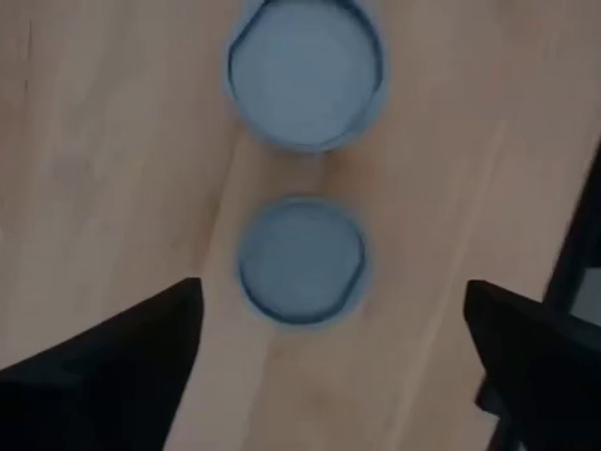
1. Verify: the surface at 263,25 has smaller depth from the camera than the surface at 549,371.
No.
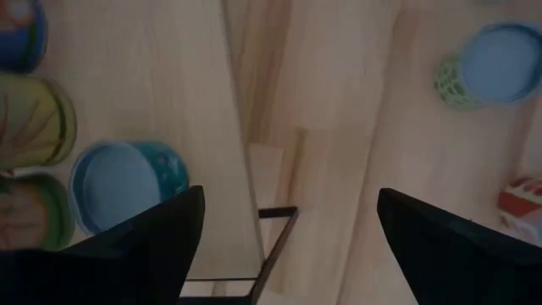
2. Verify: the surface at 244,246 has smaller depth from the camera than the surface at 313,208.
Yes.
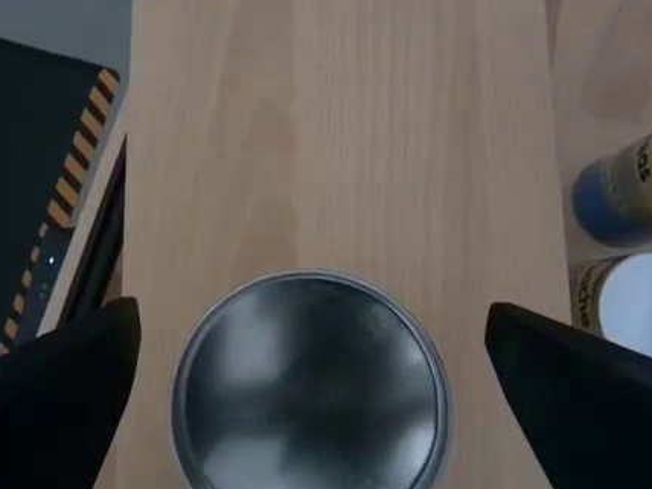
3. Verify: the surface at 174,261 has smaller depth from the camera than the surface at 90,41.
Yes.
